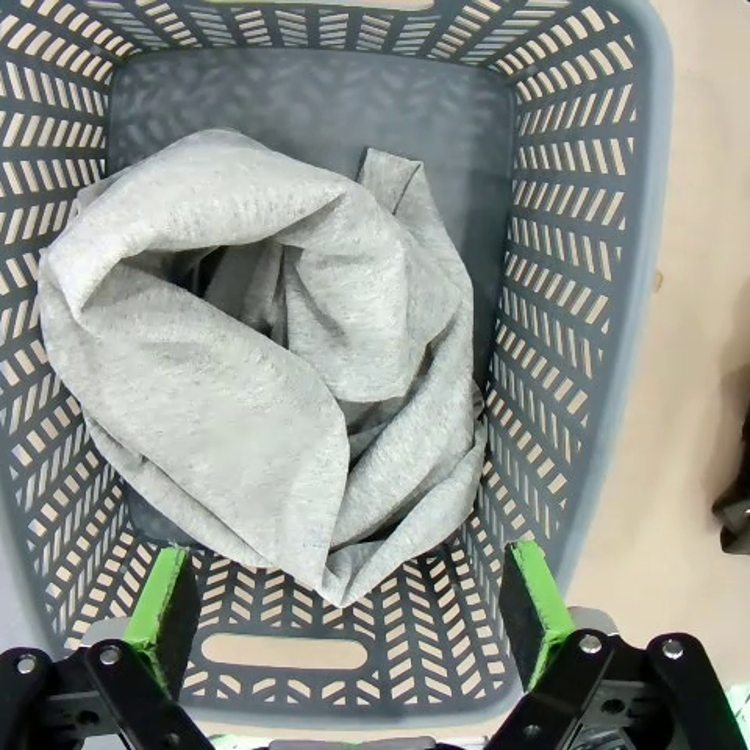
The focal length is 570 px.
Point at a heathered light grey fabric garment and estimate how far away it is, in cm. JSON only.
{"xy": [286, 413], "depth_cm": 22.5}
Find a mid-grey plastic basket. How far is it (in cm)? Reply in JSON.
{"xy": [530, 105], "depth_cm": 23.0}
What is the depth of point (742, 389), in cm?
31.0
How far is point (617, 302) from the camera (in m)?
0.166
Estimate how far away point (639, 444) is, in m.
0.322
